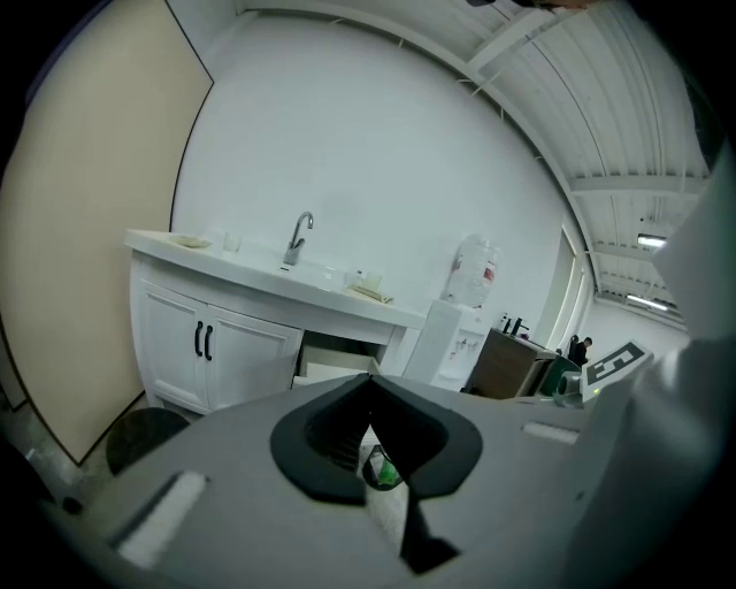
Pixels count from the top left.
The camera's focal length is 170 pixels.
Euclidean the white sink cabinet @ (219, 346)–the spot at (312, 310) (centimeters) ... 31.9
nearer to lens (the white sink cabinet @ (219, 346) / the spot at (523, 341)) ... white sink cabinet @ (219, 346)
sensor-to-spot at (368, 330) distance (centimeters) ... 53.9
